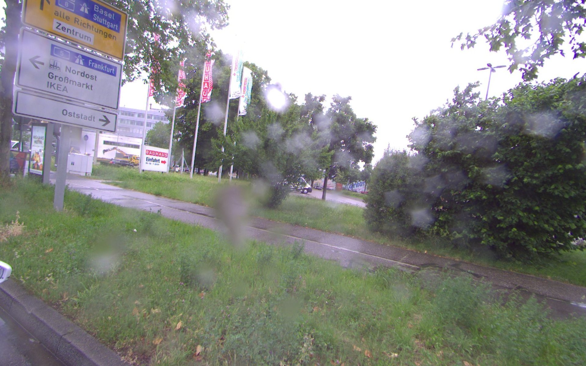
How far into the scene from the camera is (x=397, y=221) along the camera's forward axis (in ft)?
31.3

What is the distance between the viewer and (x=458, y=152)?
796 cm

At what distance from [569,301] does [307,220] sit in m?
6.98

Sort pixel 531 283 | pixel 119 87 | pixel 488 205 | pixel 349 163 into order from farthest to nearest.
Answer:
pixel 349 163 → pixel 488 205 → pixel 119 87 → pixel 531 283

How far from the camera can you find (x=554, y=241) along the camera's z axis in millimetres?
8310

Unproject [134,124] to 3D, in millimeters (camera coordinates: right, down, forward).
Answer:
(-4056, -1627, 7656)

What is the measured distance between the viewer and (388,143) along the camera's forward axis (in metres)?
10.4

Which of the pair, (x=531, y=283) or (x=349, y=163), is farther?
(x=349, y=163)

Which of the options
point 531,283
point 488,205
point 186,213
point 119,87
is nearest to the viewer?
point 531,283

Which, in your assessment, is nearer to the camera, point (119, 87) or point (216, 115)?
point (119, 87)

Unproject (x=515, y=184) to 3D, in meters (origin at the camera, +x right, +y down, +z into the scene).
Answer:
(5.36, -0.15, 7.30)

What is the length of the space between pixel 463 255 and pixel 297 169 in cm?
752

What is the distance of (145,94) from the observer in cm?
764

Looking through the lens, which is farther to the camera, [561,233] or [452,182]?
[452,182]

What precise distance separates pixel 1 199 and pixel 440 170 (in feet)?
36.5

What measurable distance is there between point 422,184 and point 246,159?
652 cm

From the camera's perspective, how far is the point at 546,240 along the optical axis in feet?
23.9

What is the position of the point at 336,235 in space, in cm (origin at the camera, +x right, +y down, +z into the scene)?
(134, 134, 952)

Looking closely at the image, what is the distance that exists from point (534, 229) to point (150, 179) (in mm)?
20530

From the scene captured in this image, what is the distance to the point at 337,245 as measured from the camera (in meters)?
7.94

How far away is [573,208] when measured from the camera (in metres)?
7.08

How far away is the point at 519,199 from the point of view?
7.31 m

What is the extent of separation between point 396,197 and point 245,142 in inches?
256
